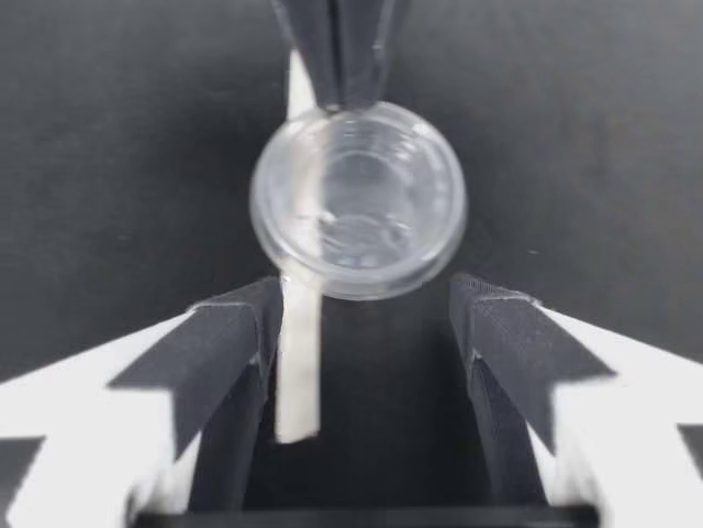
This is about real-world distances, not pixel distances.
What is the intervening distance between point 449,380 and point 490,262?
0.03 m

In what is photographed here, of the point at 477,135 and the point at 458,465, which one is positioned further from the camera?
the point at 477,135

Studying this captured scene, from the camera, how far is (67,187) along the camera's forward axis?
174 mm

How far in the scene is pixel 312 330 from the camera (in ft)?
0.54

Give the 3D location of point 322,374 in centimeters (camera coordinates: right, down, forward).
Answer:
(-1.2, 2.6, 16.0)

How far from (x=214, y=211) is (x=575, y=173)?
0.09 metres

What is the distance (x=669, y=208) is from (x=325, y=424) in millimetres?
103

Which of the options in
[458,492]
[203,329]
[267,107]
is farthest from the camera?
[267,107]

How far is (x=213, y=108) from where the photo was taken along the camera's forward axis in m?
0.18

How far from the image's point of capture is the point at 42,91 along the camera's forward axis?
0.18 m

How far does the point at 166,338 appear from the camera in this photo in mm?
89

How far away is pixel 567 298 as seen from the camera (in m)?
0.17

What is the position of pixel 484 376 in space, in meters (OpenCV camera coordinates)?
(0.017, 0.018, 0.108)

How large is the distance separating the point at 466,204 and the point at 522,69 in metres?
0.06

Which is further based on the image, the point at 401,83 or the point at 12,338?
the point at 401,83

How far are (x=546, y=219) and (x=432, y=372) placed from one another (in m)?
0.05

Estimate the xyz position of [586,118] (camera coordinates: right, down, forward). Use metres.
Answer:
(0.058, -0.038, 0.190)

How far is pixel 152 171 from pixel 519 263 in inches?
3.73

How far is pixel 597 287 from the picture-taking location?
0.562ft

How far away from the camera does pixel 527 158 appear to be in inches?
7.24

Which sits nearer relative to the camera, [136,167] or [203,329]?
[203,329]

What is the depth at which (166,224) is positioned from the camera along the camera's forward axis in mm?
172

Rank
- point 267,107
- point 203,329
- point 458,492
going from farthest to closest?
point 267,107 > point 458,492 > point 203,329
